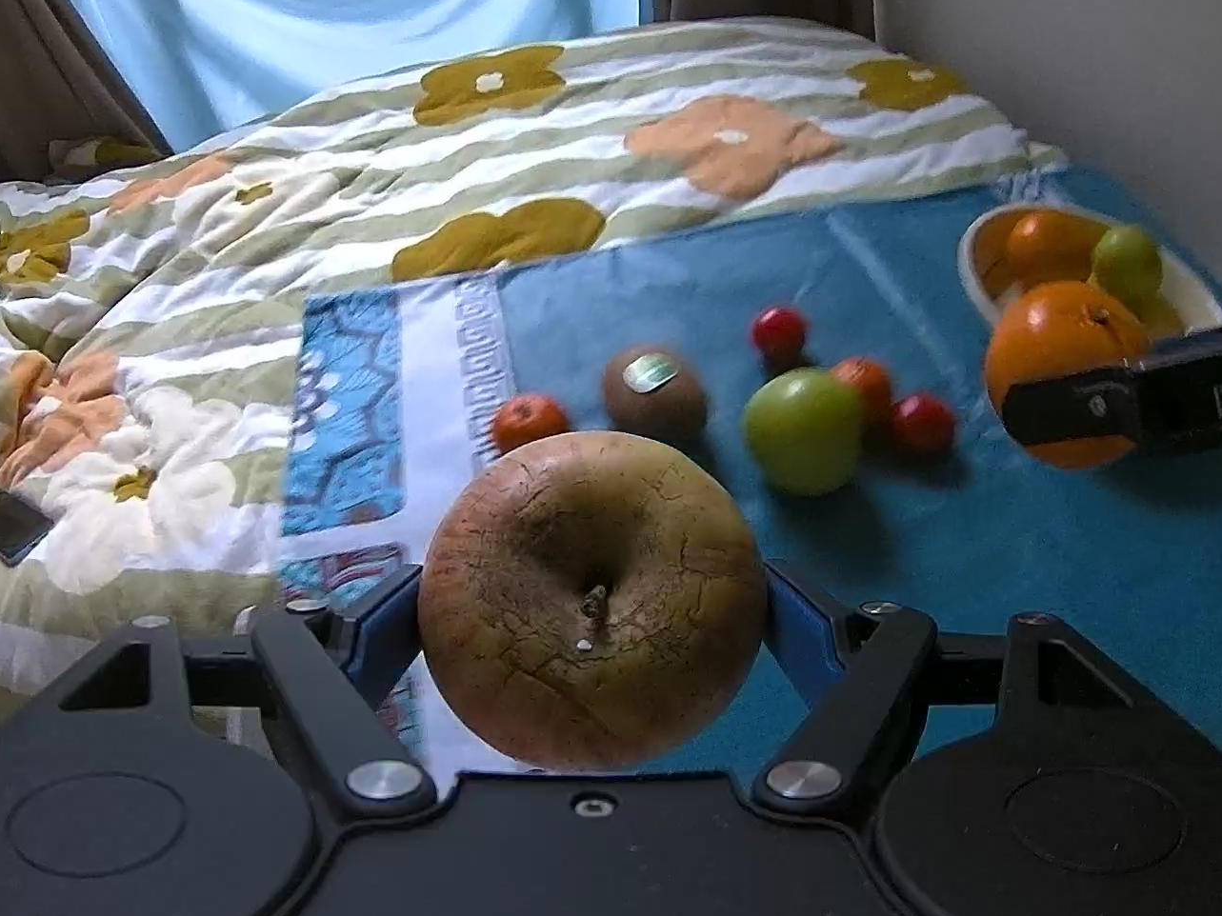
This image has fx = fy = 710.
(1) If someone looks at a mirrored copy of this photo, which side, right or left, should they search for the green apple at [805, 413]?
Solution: Left.
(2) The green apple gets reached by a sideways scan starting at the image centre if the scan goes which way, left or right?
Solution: Right.
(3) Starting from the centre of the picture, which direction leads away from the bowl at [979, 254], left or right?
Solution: Left.
